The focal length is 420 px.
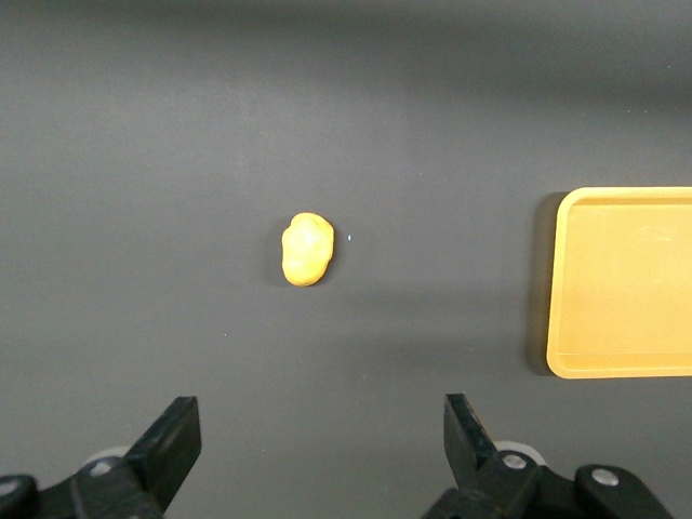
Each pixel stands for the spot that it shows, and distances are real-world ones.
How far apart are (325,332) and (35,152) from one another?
1.456 ft

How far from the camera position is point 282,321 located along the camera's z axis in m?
0.583

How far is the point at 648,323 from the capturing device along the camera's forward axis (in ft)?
1.966

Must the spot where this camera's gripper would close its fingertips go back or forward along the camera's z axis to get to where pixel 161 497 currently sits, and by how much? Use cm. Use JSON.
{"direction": "back", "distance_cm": 4.4}

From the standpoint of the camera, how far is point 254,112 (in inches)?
21.07

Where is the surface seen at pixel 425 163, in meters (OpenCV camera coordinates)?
(0.101, -0.133, 0.554)

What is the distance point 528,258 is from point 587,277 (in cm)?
9.0

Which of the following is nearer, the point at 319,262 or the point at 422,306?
the point at 319,262

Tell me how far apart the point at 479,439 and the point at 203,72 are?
1.793 feet

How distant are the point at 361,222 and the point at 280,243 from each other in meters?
0.113

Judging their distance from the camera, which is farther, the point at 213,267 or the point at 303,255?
the point at 213,267

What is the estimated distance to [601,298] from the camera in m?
0.590

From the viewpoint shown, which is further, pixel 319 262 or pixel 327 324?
pixel 327 324

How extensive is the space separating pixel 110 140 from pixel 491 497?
596 millimetres

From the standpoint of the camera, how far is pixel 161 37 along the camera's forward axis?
516 millimetres

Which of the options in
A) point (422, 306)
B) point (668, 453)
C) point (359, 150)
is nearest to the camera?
point (359, 150)

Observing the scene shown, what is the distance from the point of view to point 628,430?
2.069ft

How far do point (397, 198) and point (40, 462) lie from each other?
25.07 inches

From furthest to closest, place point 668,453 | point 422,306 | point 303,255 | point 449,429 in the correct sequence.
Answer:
point 668,453 > point 422,306 > point 303,255 > point 449,429

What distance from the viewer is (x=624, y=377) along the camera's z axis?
2.022 feet

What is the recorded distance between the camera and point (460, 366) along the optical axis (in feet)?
1.979

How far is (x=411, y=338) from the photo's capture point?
594 millimetres

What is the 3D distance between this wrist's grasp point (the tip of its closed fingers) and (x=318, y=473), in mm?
524

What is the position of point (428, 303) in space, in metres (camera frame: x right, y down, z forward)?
(0.111, 0.055, 0.586)

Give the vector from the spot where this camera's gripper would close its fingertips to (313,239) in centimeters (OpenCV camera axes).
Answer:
(-3.4, -9.2, 34.6)

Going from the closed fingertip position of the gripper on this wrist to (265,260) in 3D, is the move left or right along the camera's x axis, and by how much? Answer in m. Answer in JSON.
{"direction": "left", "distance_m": 0.103}

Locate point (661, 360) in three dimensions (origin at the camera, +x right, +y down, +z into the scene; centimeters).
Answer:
(45.2, 14.0, 60.2)
